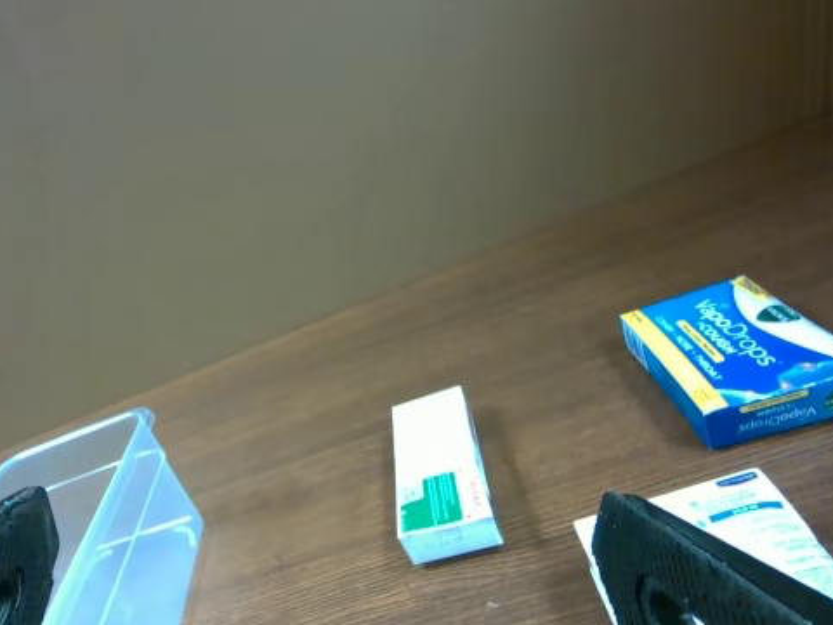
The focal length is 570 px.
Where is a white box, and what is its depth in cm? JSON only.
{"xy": [446, 528], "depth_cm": 29.2}
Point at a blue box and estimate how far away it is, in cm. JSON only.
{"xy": [759, 375], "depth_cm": 29.1}
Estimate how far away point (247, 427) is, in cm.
50.3
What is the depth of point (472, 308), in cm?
53.0
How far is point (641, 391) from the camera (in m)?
0.352
